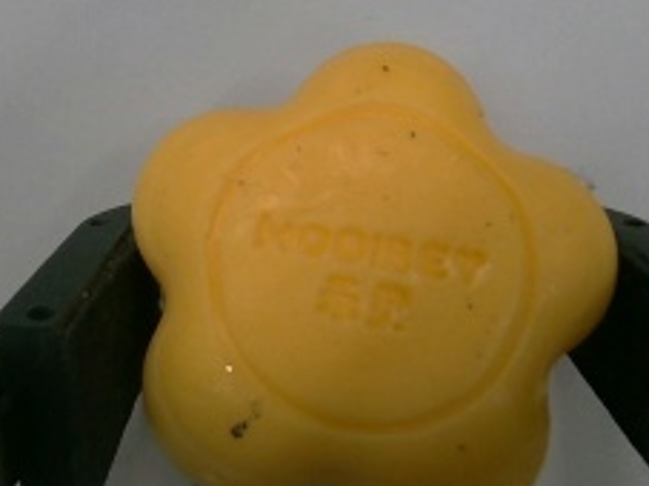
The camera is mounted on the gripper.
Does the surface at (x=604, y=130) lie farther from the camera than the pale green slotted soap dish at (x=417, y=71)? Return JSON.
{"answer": null}

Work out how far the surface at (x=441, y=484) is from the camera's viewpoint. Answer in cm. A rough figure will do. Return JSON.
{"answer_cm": 7}

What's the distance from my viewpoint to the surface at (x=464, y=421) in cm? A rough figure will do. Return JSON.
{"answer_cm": 7}

